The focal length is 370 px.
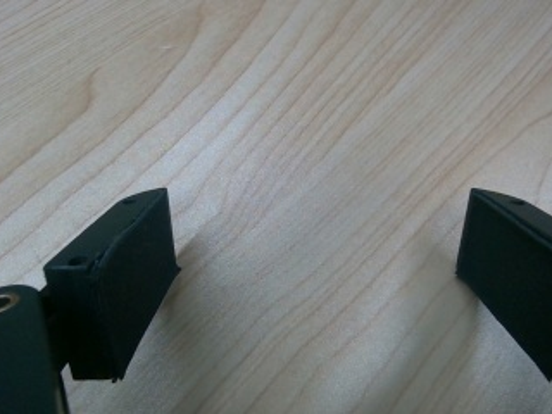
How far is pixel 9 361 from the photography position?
1.81 inches

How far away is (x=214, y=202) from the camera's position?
0.11 meters

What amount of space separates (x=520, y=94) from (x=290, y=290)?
10.6cm

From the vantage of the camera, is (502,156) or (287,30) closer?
(502,156)

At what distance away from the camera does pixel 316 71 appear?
133mm

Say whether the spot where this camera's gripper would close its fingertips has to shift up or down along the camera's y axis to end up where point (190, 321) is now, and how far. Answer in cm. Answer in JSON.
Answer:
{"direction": "down", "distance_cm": 2.3}

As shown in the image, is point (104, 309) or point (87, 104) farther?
point (87, 104)

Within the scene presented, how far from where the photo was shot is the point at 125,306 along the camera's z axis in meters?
0.07

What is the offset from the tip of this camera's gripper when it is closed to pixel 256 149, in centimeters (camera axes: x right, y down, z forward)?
(-2.0, -2.5, 0.6)

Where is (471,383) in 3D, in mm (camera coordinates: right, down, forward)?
(47, 42, 88)

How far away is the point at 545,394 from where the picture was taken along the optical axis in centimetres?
8.6

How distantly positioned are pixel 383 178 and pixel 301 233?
0.03 meters

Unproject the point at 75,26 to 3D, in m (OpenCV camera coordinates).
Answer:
(-0.078, -0.070, 0.146)

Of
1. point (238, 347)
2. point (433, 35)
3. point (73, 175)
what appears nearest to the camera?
point (238, 347)

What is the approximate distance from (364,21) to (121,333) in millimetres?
138

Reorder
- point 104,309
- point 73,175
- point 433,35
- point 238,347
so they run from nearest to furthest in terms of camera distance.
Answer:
1. point 104,309
2. point 238,347
3. point 73,175
4. point 433,35

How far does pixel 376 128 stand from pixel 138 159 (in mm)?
77

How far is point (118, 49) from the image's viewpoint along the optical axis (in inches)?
5.51

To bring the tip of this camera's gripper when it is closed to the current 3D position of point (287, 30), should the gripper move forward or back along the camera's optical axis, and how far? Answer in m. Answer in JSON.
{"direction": "forward", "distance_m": 0.031}

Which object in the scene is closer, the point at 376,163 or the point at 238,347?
the point at 238,347

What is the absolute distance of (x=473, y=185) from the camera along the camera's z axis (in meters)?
0.11

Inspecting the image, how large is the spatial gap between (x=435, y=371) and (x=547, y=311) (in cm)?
3.6

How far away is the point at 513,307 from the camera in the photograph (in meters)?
0.07

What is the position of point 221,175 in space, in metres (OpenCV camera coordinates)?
(-0.016, -0.010, 0.115)

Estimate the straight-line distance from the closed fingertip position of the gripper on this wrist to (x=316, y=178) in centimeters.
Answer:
1.5

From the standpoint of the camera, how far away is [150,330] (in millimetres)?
95

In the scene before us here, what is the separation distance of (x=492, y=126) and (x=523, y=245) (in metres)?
0.07
